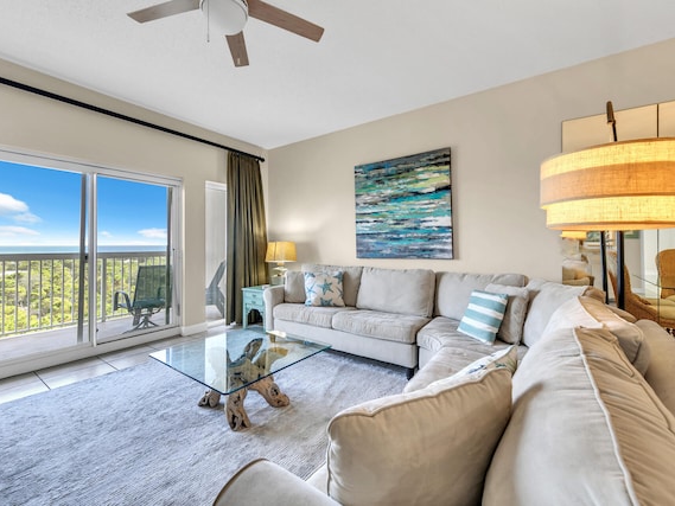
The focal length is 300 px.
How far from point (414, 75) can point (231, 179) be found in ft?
8.56

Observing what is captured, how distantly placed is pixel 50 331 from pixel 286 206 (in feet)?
9.67

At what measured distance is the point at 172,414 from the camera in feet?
6.49

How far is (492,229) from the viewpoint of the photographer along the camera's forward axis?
115 inches

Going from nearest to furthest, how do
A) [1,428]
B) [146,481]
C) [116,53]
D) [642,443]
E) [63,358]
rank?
[642,443]
[146,481]
[1,428]
[116,53]
[63,358]

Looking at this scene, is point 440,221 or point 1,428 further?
point 440,221

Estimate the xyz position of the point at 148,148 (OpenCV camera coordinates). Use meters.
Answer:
(-2.10, -1.16, 3.30)

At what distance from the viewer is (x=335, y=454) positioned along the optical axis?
59 centimetres

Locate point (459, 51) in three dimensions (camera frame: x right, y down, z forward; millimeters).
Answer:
(951, -1571, 2341)

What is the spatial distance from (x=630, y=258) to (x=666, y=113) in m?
1.11

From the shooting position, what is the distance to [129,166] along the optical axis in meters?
3.15

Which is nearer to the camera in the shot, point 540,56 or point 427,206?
point 540,56

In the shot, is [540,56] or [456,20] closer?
[456,20]

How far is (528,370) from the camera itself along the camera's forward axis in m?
0.81

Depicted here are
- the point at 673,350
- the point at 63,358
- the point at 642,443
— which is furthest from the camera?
the point at 63,358

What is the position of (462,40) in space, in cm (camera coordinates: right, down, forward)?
(92, -157, 222)

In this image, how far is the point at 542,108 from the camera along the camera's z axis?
266cm

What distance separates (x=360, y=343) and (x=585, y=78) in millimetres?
2929

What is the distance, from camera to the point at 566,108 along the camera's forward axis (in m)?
2.57

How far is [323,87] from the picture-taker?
283 centimetres

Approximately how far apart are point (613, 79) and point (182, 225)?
14.5 ft

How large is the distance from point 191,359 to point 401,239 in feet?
7.78

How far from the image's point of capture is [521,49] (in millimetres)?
2328
